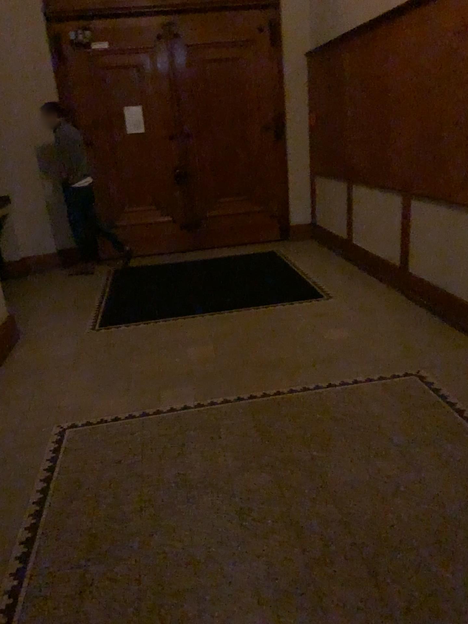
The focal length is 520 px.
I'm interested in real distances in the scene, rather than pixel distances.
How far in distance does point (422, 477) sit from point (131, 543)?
4.07 ft

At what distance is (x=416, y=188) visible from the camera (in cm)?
398

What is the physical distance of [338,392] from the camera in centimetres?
298

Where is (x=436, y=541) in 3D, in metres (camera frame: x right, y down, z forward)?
(0.75, 0.87, 1.90)

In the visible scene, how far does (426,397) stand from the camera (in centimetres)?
283

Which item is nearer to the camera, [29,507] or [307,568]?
[307,568]

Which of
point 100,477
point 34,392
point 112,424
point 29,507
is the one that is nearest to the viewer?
point 29,507

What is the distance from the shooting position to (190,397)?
309 cm

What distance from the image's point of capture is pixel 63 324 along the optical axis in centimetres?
445

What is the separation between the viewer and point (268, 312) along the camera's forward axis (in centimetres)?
433

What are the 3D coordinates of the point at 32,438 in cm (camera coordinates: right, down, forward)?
(-108, 72, 278)

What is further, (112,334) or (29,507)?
(112,334)

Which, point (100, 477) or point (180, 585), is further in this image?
point (100, 477)

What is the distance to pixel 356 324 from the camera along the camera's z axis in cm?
393

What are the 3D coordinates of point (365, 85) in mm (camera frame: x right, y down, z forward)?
(1195, -1980, 4648)

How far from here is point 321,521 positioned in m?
2.03

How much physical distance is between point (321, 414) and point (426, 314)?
5.53ft

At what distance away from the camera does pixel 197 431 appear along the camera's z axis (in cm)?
272

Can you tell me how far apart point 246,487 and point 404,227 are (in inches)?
111

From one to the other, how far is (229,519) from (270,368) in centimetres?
138

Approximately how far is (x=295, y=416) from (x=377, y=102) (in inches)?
119

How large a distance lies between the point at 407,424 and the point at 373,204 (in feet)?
8.99

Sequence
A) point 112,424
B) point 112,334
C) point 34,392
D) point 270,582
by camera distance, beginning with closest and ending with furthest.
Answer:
point 270,582 → point 112,424 → point 34,392 → point 112,334
